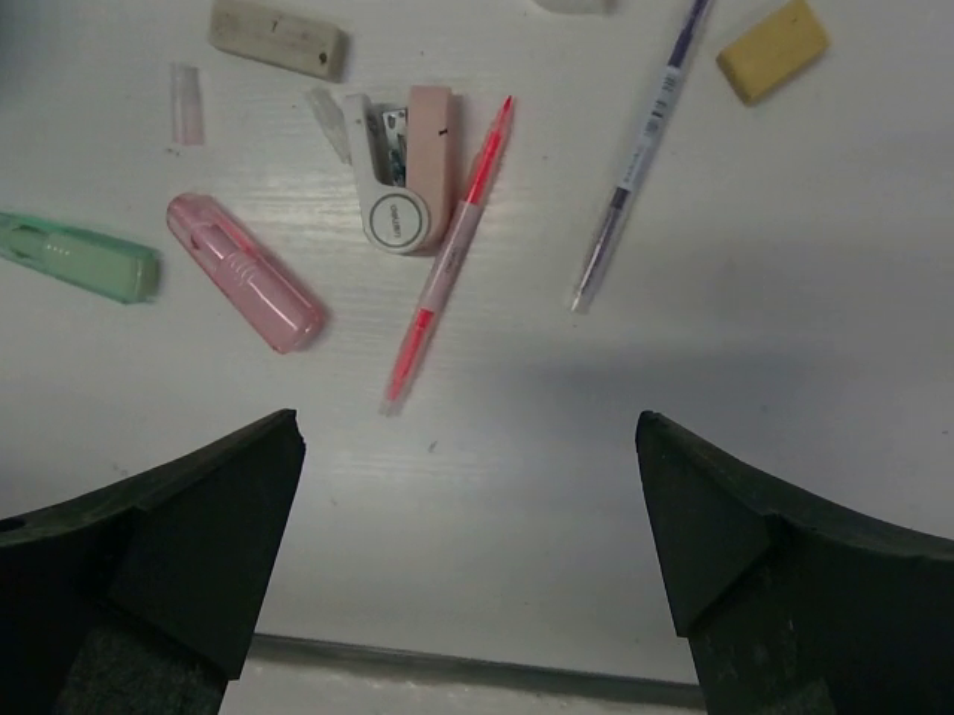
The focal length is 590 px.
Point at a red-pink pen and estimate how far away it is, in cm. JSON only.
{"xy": [465, 222], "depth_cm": 24.6}
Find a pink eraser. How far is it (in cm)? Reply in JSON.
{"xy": [266, 294], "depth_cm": 25.6}
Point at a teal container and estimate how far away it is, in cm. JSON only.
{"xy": [117, 268], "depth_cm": 26.3}
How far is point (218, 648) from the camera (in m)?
0.105
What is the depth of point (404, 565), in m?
0.283
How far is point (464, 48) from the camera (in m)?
0.238
